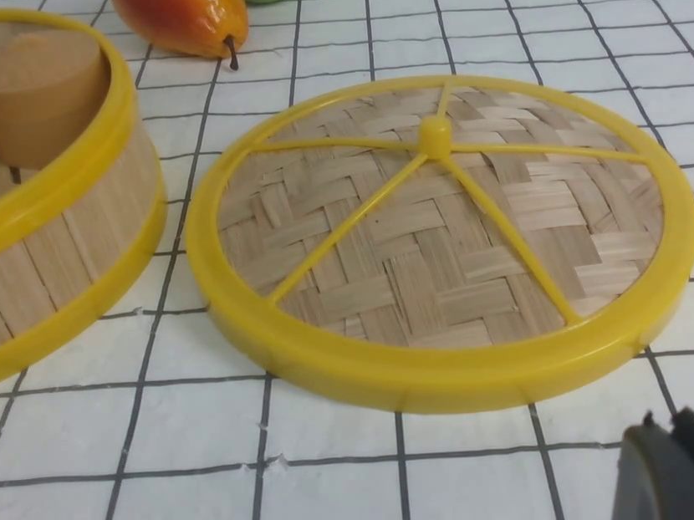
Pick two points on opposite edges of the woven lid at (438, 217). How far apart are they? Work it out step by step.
Physical size: about 18.5 cm
Edges: (217, 217), (662, 217)
Size in the image = 662 - 217 = 445 px
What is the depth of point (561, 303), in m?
0.272
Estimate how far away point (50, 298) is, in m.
0.291
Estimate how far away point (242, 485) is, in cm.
25.0
